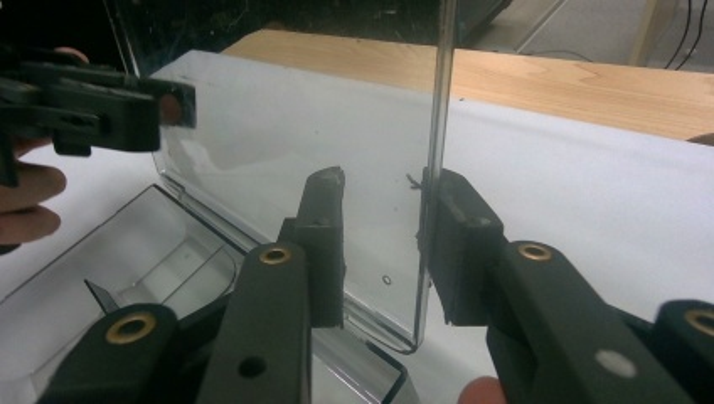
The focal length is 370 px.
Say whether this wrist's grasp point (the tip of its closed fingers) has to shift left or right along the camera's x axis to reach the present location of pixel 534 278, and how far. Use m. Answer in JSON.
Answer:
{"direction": "right", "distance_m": 0.023}

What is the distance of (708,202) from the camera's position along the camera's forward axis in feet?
0.54

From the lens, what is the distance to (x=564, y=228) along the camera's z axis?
0.578ft

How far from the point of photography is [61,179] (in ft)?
0.70

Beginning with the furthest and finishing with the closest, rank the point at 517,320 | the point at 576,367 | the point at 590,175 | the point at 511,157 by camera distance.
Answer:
the point at 511,157 → the point at 590,175 → the point at 517,320 → the point at 576,367

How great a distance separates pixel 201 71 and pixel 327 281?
0.13 metres

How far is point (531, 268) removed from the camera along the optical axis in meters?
0.07

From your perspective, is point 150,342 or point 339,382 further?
point 339,382

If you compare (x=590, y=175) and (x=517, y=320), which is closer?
(x=517, y=320)

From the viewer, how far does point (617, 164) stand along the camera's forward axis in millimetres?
193

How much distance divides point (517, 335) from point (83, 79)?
8.92 inches

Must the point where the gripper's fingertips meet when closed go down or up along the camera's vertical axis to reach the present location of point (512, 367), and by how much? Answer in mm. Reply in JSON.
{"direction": "down", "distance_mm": 25}

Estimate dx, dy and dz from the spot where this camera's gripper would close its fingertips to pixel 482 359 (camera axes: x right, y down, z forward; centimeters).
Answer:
(4.2, 5.7, 3.4)

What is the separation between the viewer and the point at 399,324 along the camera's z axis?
0.346ft

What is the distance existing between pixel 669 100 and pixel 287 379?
1.002ft

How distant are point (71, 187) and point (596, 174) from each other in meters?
0.41

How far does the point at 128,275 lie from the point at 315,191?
0.18 metres

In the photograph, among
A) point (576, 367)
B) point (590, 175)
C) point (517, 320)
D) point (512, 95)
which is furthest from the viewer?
point (512, 95)

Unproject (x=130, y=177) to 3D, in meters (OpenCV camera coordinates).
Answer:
(-0.193, -0.021, 0.311)

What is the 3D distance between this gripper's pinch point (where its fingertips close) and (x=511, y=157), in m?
0.14

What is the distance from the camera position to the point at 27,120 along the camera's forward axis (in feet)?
0.48

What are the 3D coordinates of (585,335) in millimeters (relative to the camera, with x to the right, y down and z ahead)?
(32, 19, 52)

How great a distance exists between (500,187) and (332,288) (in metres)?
0.15

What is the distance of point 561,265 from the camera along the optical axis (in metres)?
0.07

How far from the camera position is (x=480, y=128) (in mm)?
239

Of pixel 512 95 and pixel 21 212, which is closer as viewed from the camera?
pixel 21 212

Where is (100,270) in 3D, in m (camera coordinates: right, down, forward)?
(-0.143, 0.038, 0.203)
